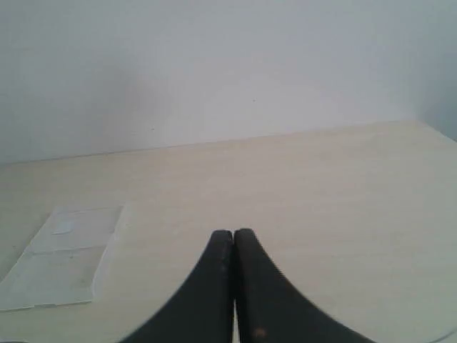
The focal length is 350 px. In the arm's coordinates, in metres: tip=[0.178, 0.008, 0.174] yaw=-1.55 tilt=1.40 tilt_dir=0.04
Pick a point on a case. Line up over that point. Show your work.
Case: pixel (64, 257)
Where the gripper would land: below the picture
Error right in the picture ~ -0.221 m
Error up in the picture ~ 0.242 m
Picture right, in the arm's axes = (cos(yaw), sin(yaw)) = (cos(-1.55), sin(-1.55)) = (0.021, -1.000)
Picture up, in the arm's axes = (-sin(yaw), cos(yaw)) = (1.000, 0.021)
Move = error right * picture right + error up * picture up = -0.221 * (0.021, -1.000) + 0.242 * (1.000, 0.021) = (0.237, 0.226) m
New position = tip + move = (0.178, 0.008) + (0.237, 0.226) = (0.415, 0.234) m
Distance to move = sqrt(0.237**2 + 0.226**2) = 0.327 m
Lined up already (within 0.02 m)? 0.327 >= 0.02, so no
